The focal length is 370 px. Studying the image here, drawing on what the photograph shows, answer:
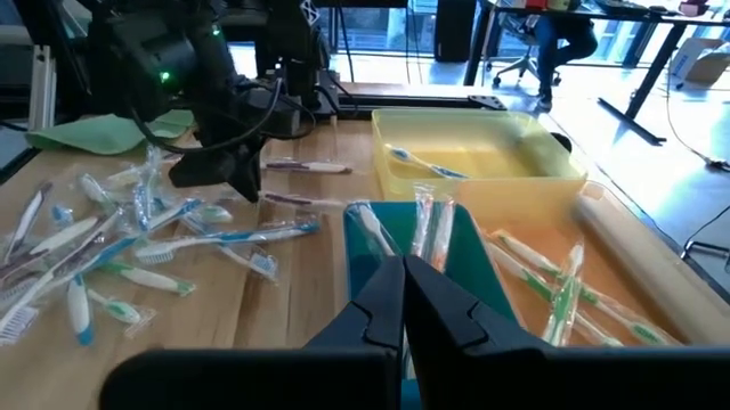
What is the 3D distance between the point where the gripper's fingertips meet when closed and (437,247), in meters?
0.24

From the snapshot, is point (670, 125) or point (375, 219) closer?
point (375, 219)

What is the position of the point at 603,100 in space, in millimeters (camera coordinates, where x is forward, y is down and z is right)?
(3203, -910, 2026)

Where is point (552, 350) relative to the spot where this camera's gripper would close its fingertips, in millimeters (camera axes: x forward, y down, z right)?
(-74, -4, 7)

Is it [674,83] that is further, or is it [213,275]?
[674,83]

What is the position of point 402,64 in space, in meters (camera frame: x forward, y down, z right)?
(3.502, -1.334, 0.283)

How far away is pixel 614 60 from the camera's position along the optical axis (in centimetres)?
375.7

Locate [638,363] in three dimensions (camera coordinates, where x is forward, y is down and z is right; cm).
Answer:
(3.5, 1.5, 2.5)

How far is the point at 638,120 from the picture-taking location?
9.603 feet

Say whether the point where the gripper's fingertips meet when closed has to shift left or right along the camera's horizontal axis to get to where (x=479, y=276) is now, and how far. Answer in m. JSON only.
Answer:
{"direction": "right", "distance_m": 0.085}

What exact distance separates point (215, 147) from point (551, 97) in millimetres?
3376

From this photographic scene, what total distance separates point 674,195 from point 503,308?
250.3 cm

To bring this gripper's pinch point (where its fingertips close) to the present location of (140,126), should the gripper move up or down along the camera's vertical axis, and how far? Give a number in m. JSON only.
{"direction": "up", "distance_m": 0.082}

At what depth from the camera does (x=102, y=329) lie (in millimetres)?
309

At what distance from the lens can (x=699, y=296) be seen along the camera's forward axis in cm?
33.0

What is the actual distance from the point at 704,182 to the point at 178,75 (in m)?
2.97

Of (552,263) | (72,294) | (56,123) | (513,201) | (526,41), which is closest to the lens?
(72,294)

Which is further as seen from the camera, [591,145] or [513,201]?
[591,145]

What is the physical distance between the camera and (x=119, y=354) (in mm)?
294

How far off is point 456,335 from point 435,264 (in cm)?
27.5

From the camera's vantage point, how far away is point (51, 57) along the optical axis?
0.54 m

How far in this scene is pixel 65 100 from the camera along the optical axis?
57.3 centimetres

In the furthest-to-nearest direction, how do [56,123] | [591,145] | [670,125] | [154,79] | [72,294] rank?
[670,125] > [591,145] > [56,123] > [72,294] > [154,79]

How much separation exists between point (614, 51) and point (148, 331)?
4.62 m

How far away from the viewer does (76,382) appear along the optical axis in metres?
0.28

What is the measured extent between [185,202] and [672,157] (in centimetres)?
310.9

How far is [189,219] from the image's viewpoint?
1.354 feet
